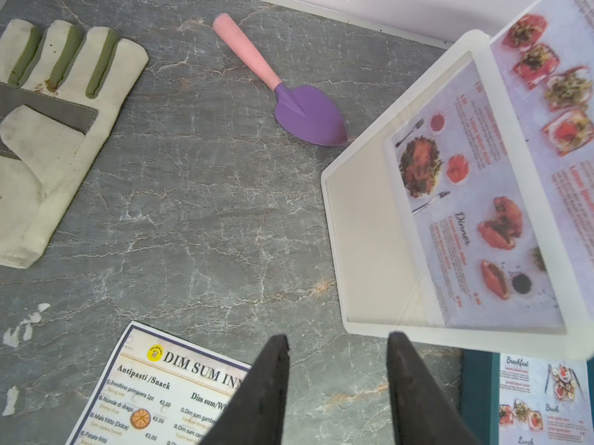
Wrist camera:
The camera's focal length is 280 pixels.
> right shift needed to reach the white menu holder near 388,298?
yes
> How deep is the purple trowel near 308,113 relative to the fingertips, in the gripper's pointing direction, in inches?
11.9
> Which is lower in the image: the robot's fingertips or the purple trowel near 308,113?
the robot's fingertips
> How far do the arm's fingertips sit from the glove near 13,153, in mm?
382
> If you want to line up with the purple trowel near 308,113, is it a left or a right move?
left
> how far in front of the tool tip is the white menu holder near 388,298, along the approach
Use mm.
109
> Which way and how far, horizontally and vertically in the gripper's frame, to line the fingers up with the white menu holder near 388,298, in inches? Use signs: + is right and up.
(1.8, -3.6)
